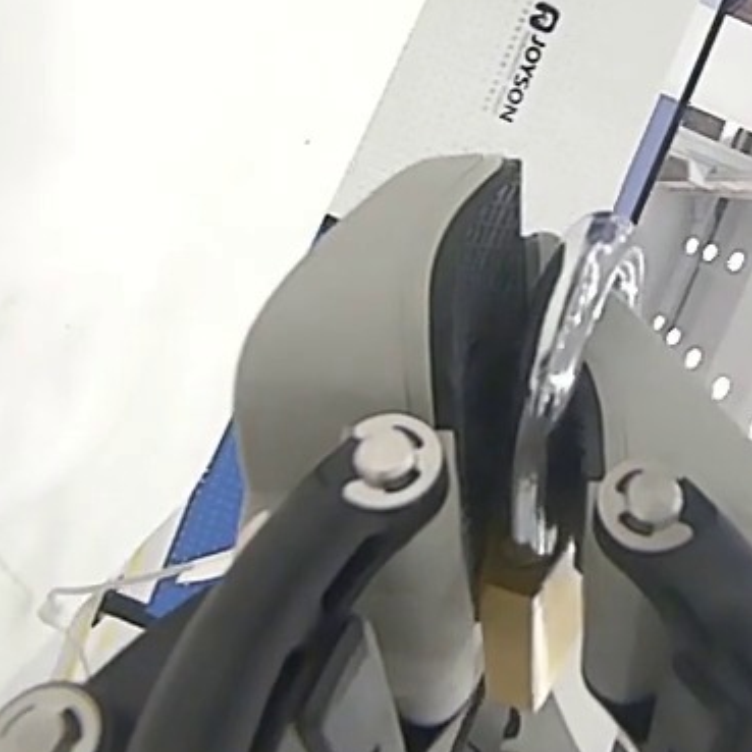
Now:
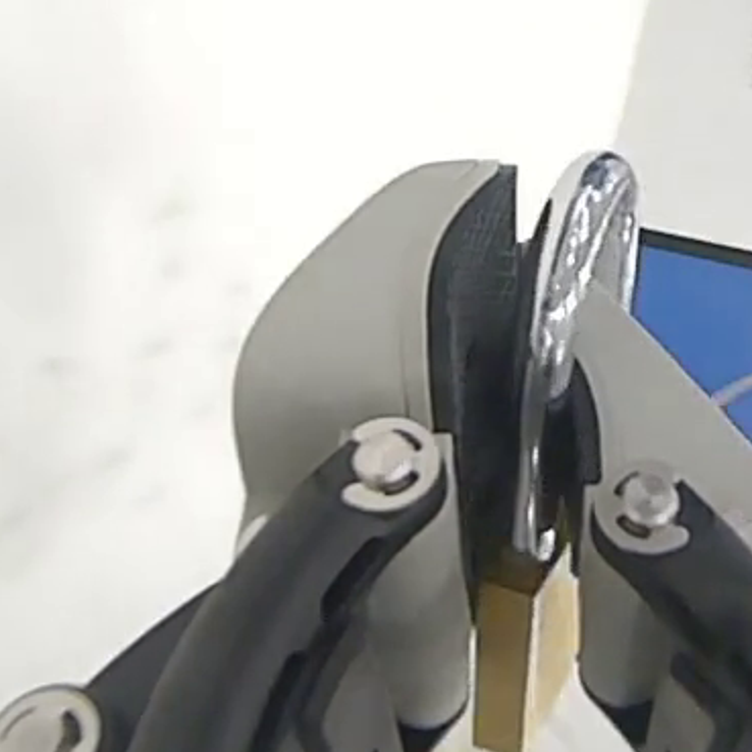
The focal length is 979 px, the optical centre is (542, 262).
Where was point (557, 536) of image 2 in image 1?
moved
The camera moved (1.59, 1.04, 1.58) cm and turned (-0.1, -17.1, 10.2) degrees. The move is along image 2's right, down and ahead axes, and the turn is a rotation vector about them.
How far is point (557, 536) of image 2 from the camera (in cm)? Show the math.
Same point in image 1: it moved, so can't triangulate
Estimated depth: about 12.0 cm
